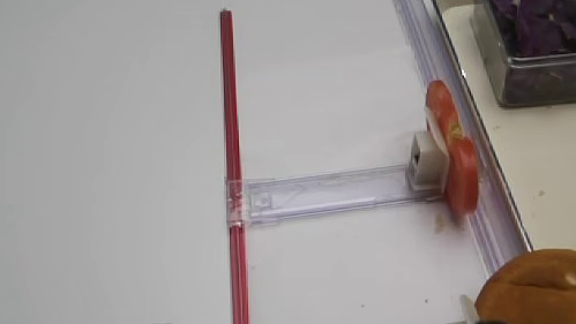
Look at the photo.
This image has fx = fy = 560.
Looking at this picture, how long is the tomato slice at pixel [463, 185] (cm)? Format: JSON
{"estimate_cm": 4.9}
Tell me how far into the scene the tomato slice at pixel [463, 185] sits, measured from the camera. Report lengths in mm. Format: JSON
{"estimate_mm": 349}
